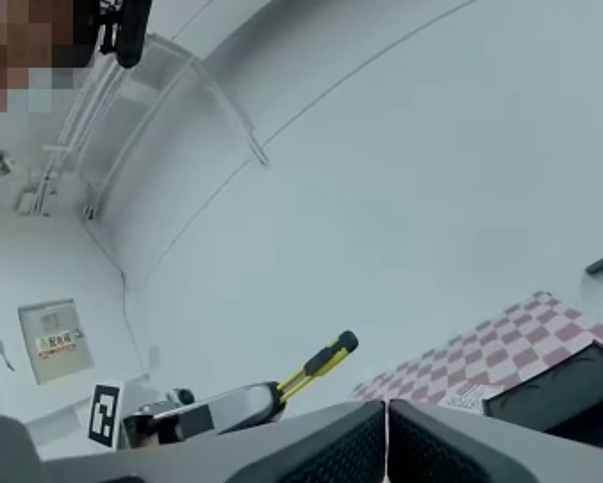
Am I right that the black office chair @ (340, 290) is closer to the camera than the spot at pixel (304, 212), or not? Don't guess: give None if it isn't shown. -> None
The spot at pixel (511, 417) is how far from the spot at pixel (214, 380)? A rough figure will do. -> Approx. 1.8 m
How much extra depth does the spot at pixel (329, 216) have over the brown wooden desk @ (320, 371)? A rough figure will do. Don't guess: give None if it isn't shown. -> None
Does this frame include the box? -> Yes
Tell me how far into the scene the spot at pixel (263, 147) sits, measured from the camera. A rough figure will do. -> Approx. 1.6 m
